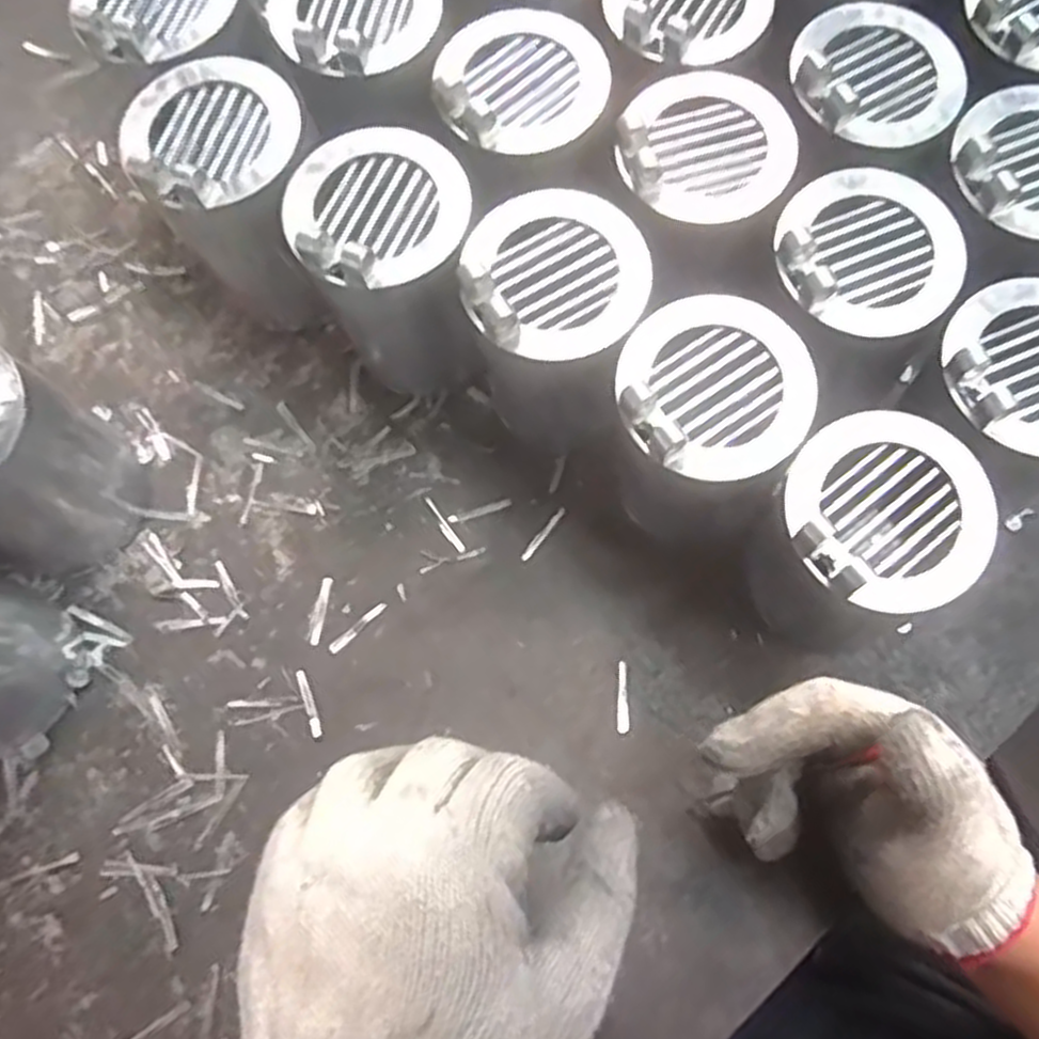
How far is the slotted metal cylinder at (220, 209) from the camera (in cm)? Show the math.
Opposite edges: (260, 63), (262, 323)
Actual size ≈ 14.2 cm
Size in the image = √((262 − 260)² + (323 − 63)²) = 260 px
Focal length ≈ 850 px
Distance from the camera = focal length × actual size / size in the image = 850 × 14.2 / 260 = 46.4 cm
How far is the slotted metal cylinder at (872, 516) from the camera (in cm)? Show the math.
Opposite edges: (752, 530), (999, 530)
Actual size ≈ 11.7 cm
Size in the image = 999 − 752 = 247 px
Distance from the camera = focal length × actual size / size in the image = 850 × 11.7 / 247 = 40.3 cm
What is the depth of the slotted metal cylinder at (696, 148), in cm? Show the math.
Opposite edges: (615, 148), (799, 148)
Actual size ≈ 9.0 cm
Size in the image = 799 − 615 = 184 px
Distance from the camera = focal length × actual size / size in the image = 850 × 9.0 / 184 = 41.6 cm
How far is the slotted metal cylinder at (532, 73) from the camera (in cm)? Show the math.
Opposite edges: (432, 82), (611, 82)
Actual size ≈ 9.0 cm
Size in the image = 611 − 432 = 179 px
Distance from the camera = focal length × actual size / size in the image = 850 × 9.0 / 179 = 42.7 cm
